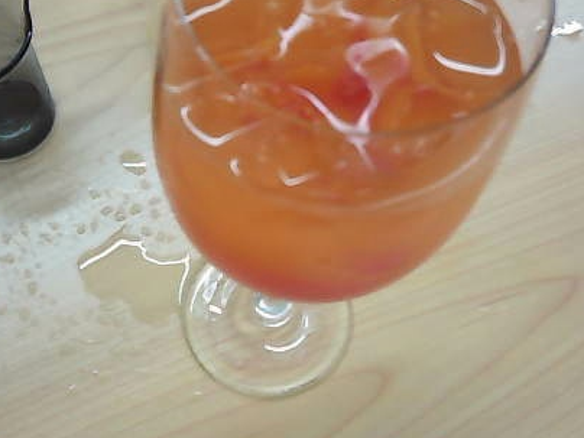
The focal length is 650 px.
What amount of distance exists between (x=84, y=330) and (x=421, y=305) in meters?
0.150

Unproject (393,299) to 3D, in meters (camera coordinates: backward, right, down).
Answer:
(-0.300, 0.046, 0.037)

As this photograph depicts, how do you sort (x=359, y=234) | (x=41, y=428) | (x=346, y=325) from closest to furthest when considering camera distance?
(x=359, y=234) < (x=41, y=428) < (x=346, y=325)

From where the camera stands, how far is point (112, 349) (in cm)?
27.6

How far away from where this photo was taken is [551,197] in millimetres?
331

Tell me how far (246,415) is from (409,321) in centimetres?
8.4

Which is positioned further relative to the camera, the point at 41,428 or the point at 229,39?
the point at 41,428

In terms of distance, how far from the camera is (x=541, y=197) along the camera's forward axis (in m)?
0.331

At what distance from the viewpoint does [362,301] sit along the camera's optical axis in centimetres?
29.8

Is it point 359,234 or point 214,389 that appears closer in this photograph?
point 359,234

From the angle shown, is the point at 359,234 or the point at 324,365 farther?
the point at 324,365

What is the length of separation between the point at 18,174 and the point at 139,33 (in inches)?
3.93

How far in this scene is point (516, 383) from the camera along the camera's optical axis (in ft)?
0.952

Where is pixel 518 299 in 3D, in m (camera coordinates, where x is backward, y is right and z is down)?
(-0.307, 0.103, 0.037)

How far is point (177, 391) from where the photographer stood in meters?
0.272

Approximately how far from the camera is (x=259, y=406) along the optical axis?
0.273 metres

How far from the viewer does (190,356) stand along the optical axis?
0.279 meters

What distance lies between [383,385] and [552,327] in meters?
0.083

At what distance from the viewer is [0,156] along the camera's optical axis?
305 millimetres

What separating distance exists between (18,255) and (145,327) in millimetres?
67

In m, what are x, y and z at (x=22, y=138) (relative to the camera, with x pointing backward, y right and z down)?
(-0.300, -0.125, -0.038)

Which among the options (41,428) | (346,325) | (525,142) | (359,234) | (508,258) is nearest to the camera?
(359,234)

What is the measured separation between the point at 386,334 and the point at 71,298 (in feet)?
0.462
